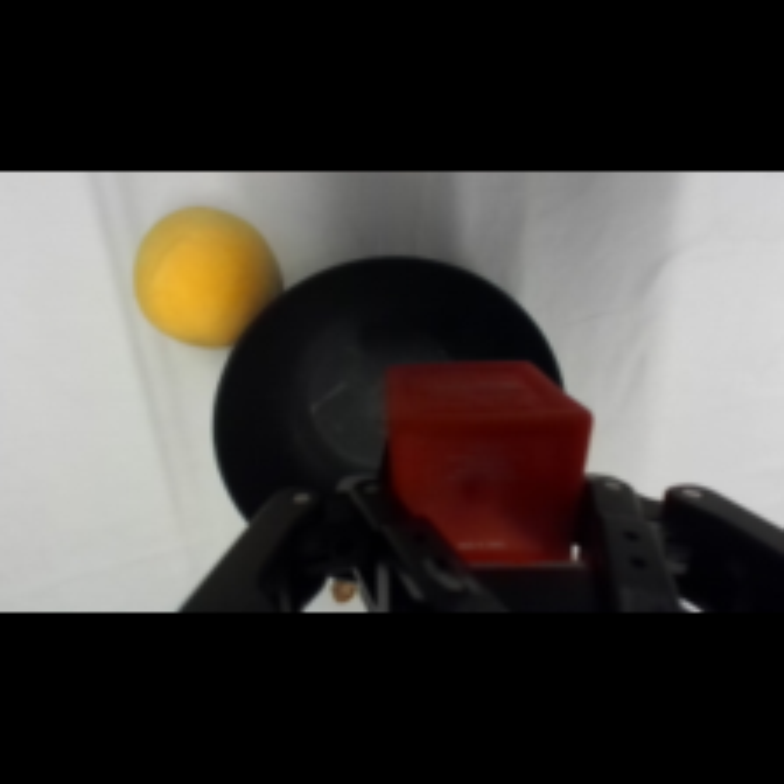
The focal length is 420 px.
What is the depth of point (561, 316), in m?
0.256
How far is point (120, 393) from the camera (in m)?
0.256
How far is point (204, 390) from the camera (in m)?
0.258
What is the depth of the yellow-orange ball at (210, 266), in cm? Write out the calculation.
Real size ≈ 6.3 cm
Edges: (153, 324), (249, 228)
Size in pixels = √((249 - 153)² + (324 - 228)²) = 136 px
Distance = focal length · real size / size in pixels = 420 · 6.3 / 136 = 19.5 cm
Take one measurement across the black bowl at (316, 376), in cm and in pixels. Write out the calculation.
Real size ≈ 15.0 cm
Edges: (214, 437), (504, 297)
Size in pixels = √((504 - 214)² + (437 - 297)²) = 322 px
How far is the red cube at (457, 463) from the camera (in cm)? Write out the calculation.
Real size ≈ 5.3 cm
Edges: (390, 463), (582, 463)
Size in pixels = 582 - 390 = 192 px
Distance = focal length · real size / size in pixels = 420 · 5.3 / 192 = 11.6 cm
